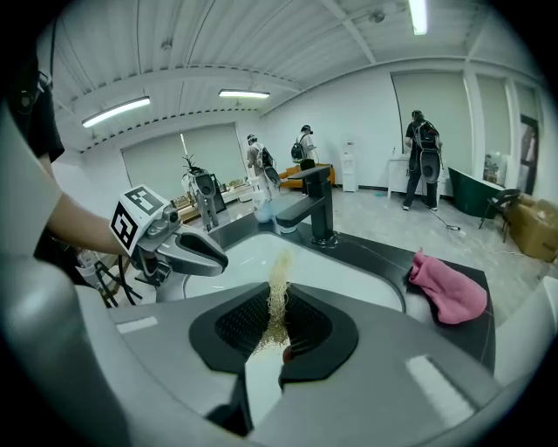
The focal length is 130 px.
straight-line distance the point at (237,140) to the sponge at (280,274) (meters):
4.96
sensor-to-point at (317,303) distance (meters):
0.07
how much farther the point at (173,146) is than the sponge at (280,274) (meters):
2.77
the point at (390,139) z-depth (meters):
1.98
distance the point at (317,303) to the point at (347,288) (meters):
0.21
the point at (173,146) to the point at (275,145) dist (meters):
3.26
